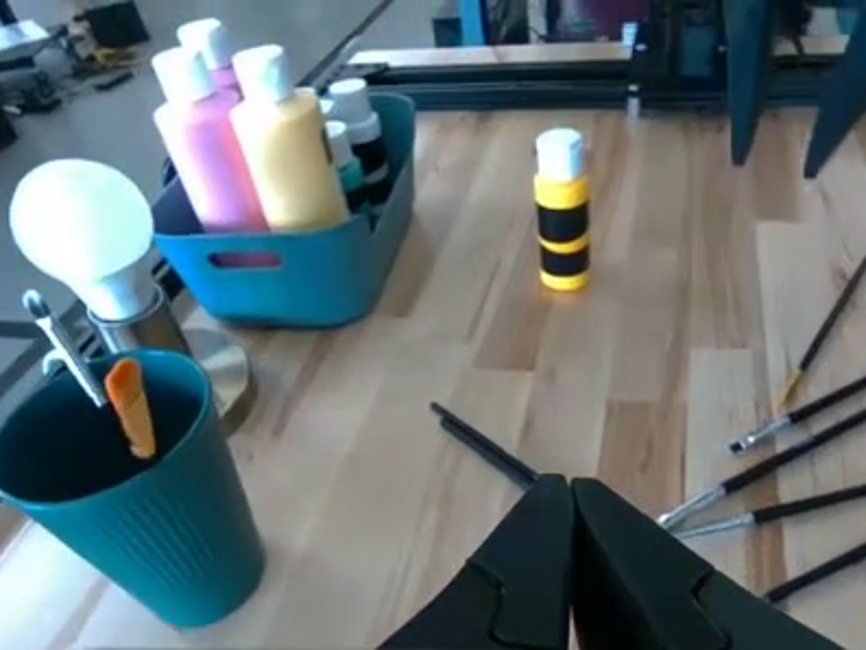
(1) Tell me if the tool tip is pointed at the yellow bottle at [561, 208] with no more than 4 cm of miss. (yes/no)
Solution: Yes
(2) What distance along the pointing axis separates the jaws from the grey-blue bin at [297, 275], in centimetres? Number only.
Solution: 33.0
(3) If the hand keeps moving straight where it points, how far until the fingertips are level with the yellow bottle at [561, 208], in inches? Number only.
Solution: 13.6
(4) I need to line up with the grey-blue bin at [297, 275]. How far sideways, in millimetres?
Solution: left: 139
